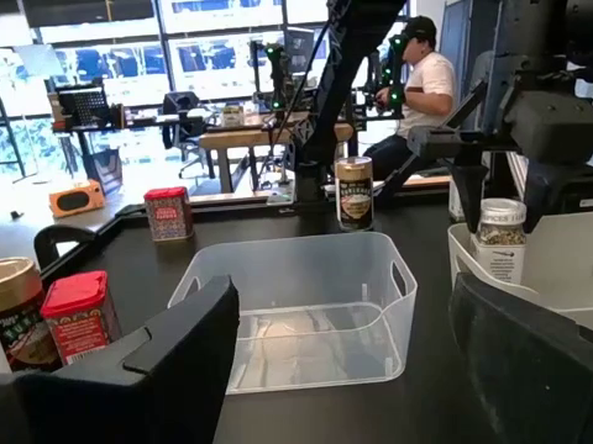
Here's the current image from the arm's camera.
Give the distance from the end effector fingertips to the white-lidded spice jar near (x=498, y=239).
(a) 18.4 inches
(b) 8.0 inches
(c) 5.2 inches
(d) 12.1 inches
(d)
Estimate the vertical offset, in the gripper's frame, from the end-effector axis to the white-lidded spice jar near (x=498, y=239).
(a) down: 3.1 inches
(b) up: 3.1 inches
(a)
